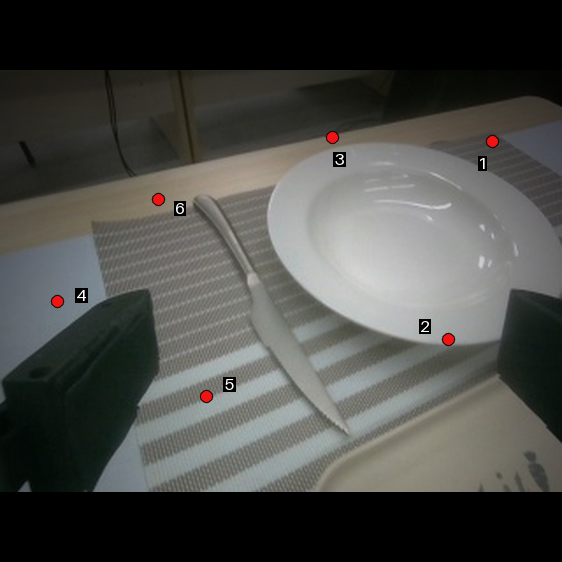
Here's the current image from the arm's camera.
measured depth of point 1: 424 mm.
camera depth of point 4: 261 mm.
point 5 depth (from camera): 222 mm.
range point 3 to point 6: 220 mm.
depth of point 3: 457 mm.
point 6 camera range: 372 mm.
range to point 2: 213 mm.
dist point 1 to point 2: 320 mm.
